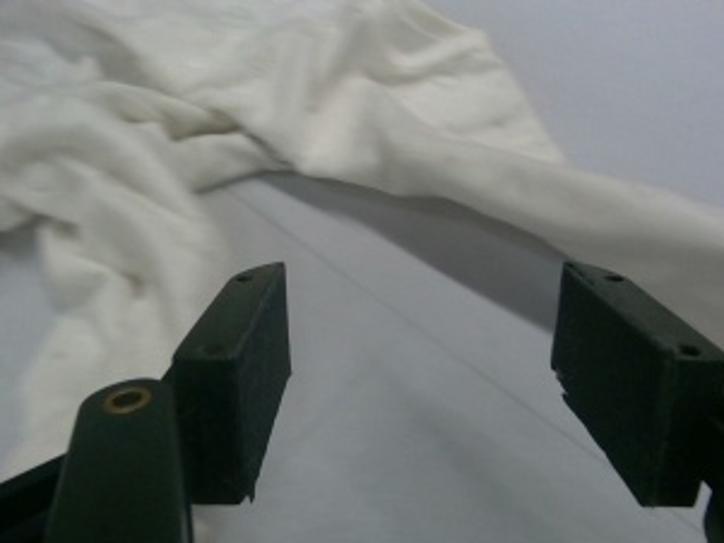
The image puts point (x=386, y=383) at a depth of 15.3 cm.
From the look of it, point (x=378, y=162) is 16.9 cm from the camera.
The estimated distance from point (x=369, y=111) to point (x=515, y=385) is 10.4 cm.
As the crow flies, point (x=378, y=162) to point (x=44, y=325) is 11.9 cm.
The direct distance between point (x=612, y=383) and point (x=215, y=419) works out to 5.8 cm.
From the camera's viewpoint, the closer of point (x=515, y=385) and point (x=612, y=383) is point (x=612, y=383).
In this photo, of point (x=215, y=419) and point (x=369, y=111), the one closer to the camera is point (x=215, y=419).
